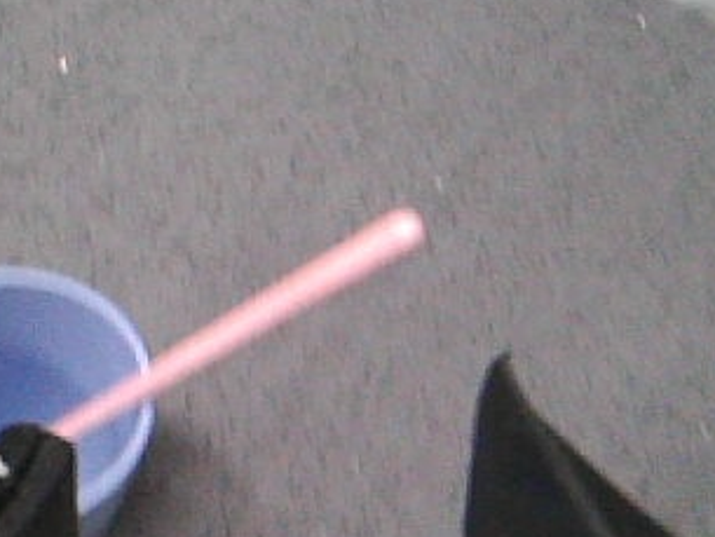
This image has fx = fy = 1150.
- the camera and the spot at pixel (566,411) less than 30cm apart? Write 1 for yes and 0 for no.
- 0
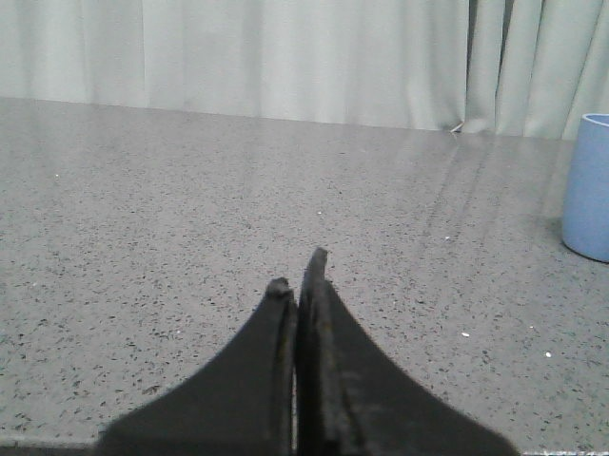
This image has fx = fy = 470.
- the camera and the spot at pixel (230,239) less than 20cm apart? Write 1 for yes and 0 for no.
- 0
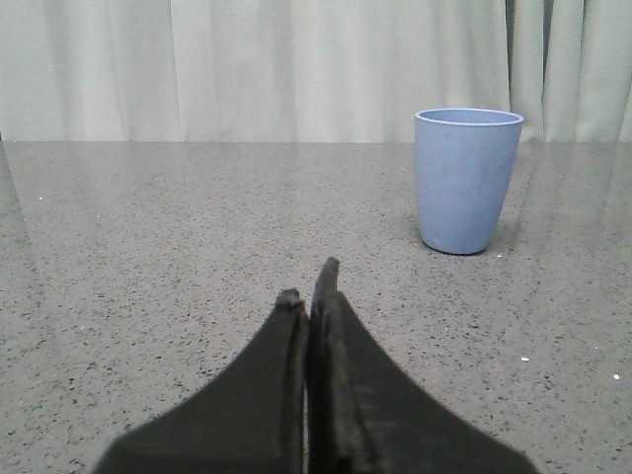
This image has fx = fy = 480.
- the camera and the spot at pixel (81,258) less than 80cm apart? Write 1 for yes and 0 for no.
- 1
